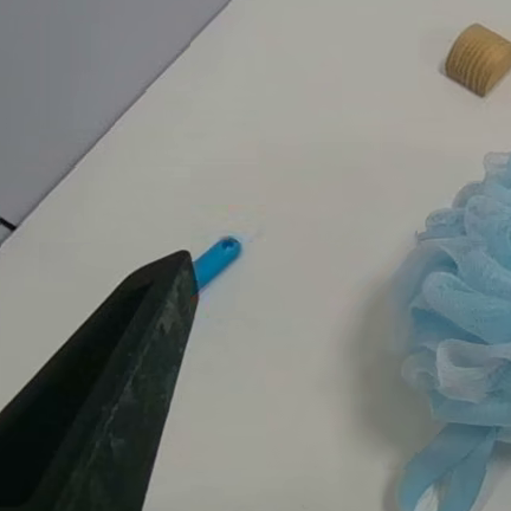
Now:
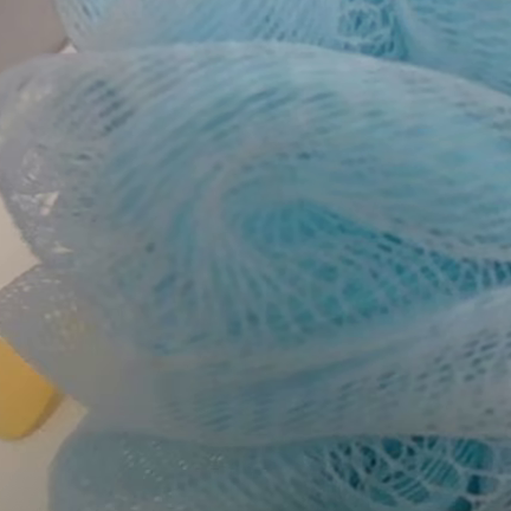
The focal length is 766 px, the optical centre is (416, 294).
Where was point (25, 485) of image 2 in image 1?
out of view
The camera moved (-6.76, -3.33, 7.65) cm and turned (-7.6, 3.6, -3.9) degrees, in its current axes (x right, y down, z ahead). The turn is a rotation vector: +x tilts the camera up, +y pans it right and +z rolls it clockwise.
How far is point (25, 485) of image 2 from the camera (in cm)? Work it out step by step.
In image 1: out of view, so can't triangulate
Depth by eye ≈ 32.8 cm
